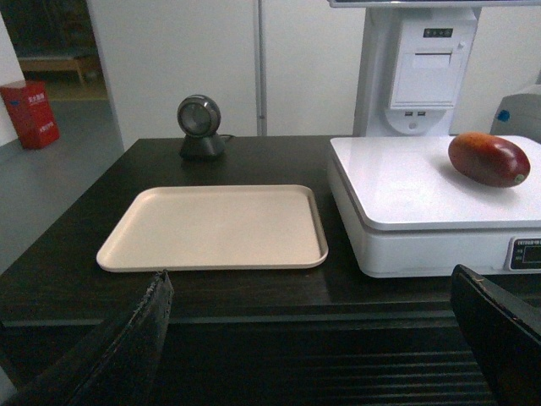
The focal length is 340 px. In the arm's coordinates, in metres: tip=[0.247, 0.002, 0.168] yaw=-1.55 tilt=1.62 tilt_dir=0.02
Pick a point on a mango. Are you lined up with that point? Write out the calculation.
Mango: pixel (489, 160)
Where the gripper would land if it went straight down: below the picture
Gap right in the picture: about 0.243 m
Gap up in the picture: about 0.306 m
Picture right, in the arm's axes = (cos(yaw), sin(yaw)) = (cos(-1.55), sin(-1.55)) = (0.021, -1.000)
Picture up, in the arm's axes = (-sin(yaw), cos(yaw)) = (1.000, 0.021)
Move = gap right * picture right + gap up * picture up = 0.243 * (0.021, -1.000) + 0.306 * (1.000, 0.021) = (0.311, -0.237) m
New position = tip + move = (0.247, 0.002) + (0.311, -0.237) = (0.558, -0.235) m
Distance to move = sqrt(0.311^2 + (-0.237)^2) = 0.391 m
Lined up (within 0.02 m)? 0.391 >= 0.02, so no
